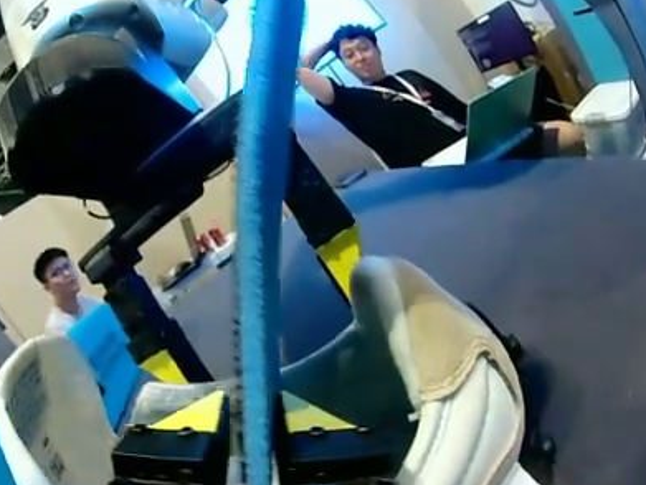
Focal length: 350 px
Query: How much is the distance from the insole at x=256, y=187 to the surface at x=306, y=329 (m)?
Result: 0.313
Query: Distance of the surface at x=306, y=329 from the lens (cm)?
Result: 36.0
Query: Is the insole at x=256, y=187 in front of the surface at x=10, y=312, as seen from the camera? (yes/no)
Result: yes
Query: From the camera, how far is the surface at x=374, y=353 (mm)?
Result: 122
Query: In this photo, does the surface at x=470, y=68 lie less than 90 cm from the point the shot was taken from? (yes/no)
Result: no
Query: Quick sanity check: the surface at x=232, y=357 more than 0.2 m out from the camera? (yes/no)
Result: yes
